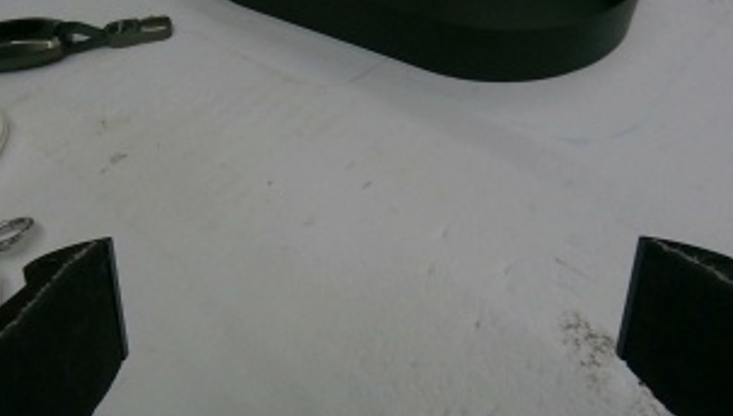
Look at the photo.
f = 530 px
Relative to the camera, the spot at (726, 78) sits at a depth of 0.279 metres.
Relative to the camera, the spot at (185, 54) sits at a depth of 0.318 metres.
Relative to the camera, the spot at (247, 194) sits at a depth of 0.234 metres.
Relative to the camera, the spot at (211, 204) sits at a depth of 0.231 metres.
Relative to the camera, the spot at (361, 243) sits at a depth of 0.214 metres.
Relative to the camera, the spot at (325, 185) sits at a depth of 0.237 metres.
